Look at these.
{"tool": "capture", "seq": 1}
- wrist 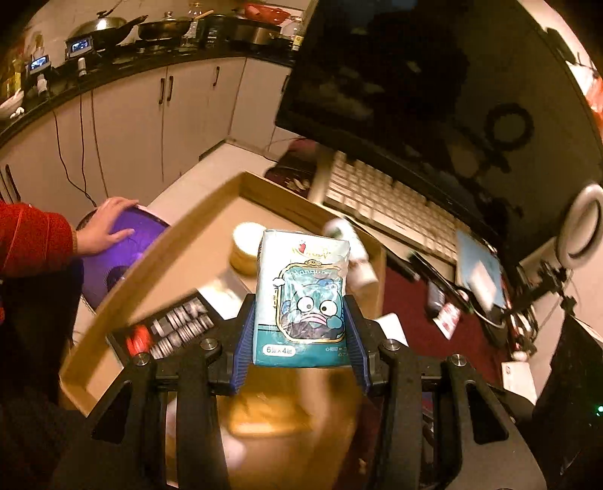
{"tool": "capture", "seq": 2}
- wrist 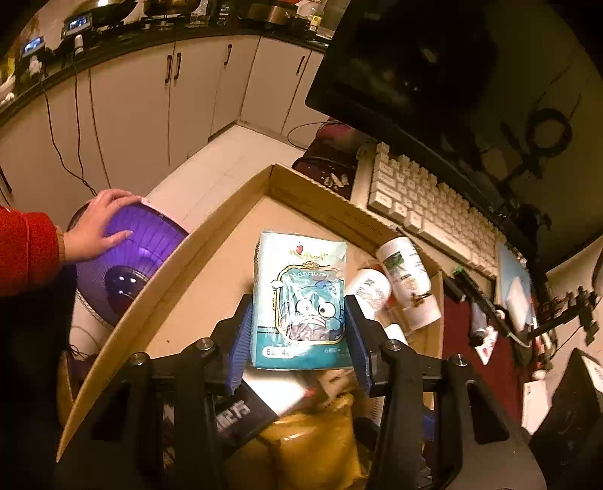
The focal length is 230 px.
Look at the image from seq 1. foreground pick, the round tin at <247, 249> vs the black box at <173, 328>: the black box
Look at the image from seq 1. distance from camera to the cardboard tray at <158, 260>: 17.9cm
